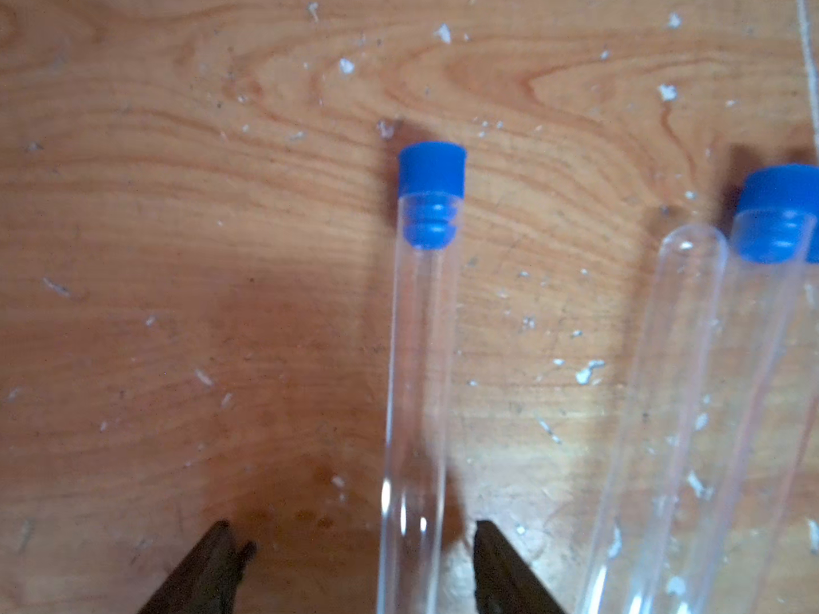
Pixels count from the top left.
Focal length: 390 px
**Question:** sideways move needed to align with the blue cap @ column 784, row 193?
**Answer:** 109 millimeters right

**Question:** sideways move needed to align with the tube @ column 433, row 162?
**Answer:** 18 millimeters right

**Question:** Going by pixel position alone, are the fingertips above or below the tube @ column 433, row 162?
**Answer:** below

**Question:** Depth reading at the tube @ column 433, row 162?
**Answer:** 87 millimeters

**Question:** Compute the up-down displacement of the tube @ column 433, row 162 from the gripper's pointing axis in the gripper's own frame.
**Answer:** 79 millimeters up

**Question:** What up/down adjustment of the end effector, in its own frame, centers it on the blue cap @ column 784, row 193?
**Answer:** 71 millimeters up

